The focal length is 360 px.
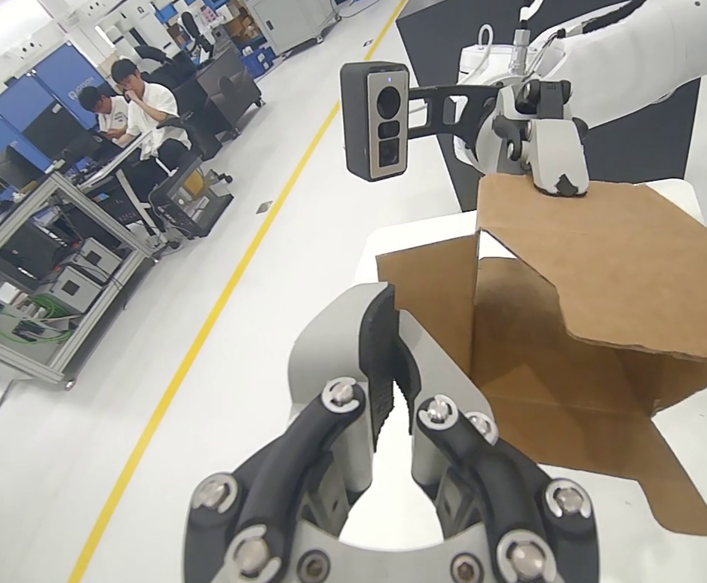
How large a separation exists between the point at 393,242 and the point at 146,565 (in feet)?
5.347

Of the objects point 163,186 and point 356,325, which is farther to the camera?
point 163,186

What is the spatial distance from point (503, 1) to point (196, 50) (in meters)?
4.688

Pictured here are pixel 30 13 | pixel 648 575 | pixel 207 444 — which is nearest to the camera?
pixel 648 575

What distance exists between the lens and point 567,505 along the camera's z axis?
0.204 feet

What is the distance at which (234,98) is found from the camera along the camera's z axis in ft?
13.914

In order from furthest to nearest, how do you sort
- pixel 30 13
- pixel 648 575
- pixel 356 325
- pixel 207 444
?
pixel 30 13
pixel 207 444
pixel 648 575
pixel 356 325

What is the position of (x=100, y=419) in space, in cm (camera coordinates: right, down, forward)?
(-147.8, 74.8, 213.6)

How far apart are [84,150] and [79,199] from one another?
345mm

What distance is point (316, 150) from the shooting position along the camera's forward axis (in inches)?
117.70

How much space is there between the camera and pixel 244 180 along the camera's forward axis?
332.6 cm

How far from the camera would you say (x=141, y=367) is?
2259 millimetres

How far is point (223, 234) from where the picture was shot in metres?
2.842

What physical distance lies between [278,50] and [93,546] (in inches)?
248.33

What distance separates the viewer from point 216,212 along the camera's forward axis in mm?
3060

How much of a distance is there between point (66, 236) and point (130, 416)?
2.259 meters

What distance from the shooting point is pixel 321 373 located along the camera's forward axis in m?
0.099

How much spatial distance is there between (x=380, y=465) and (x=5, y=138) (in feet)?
23.078

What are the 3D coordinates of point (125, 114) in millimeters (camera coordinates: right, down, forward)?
(-2098, -1624, 3523)

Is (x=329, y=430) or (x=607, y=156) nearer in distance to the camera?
(x=329, y=430)

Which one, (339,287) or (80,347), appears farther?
(80,347)

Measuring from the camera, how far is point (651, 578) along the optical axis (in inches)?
11.03

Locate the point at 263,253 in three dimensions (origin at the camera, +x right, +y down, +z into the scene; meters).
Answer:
(-0.569, -0.239, 2.377)
